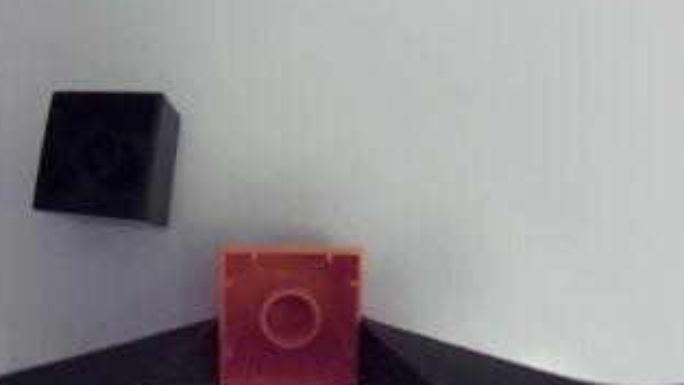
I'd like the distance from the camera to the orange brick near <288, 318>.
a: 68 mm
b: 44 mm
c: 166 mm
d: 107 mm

d

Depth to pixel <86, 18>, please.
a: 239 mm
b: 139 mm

b

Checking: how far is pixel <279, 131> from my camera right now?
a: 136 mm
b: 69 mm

a

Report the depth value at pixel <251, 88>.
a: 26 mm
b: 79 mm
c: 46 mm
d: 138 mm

d

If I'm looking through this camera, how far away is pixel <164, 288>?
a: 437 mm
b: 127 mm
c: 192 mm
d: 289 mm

b

